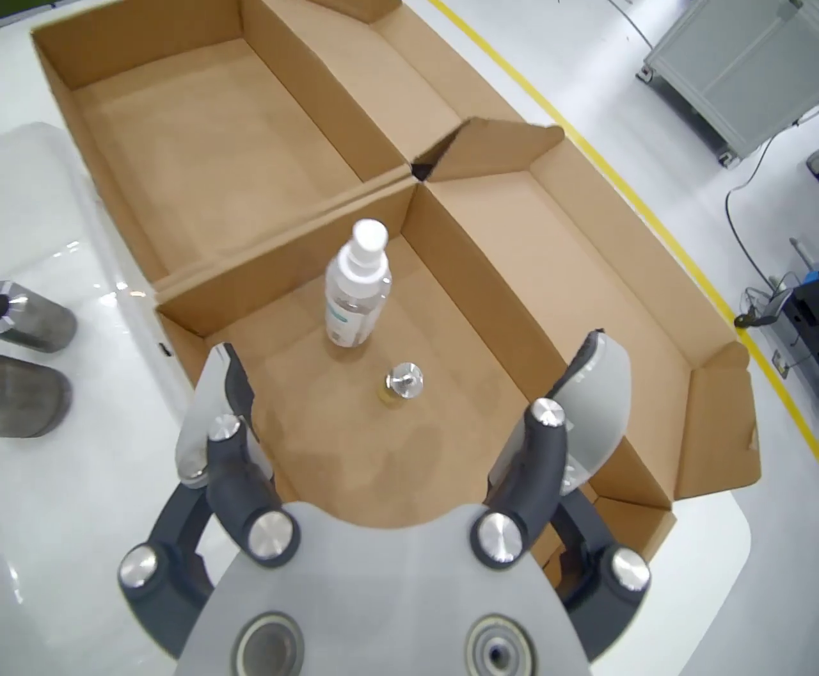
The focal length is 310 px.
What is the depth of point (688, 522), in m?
0.271
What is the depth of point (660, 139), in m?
1.573
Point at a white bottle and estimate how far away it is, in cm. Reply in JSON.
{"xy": [359, 280], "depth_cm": 15.7}
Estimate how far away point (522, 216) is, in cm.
29.7
